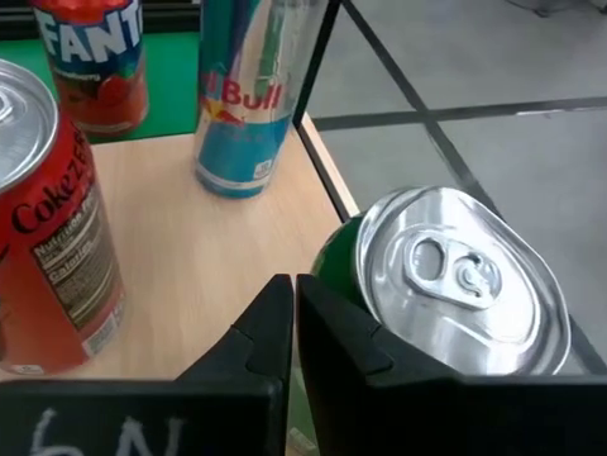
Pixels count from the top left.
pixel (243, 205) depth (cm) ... 24.9
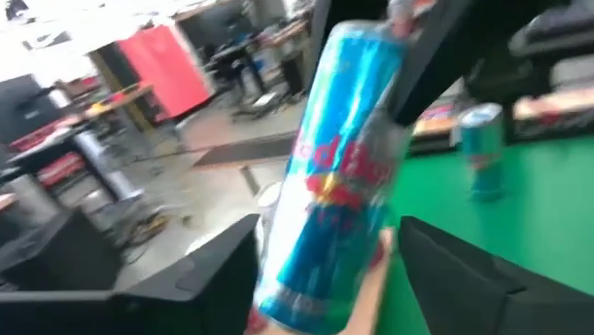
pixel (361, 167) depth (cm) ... 12.5
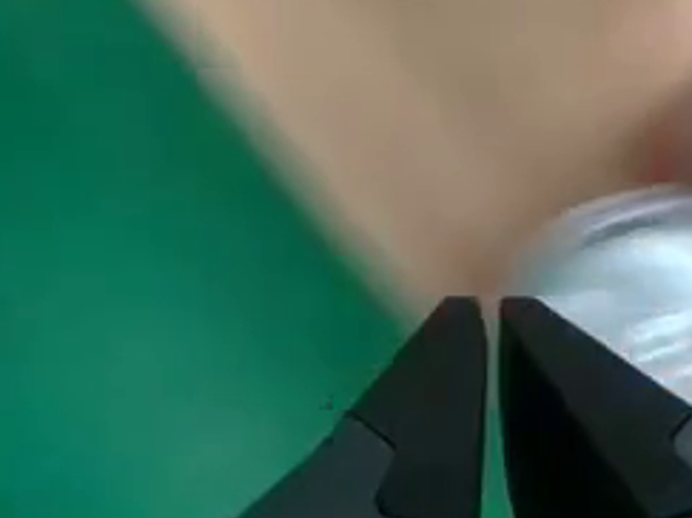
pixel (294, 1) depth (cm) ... 31.3
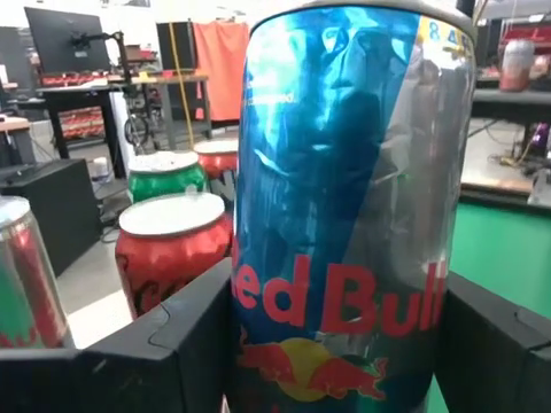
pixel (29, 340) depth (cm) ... 18.3
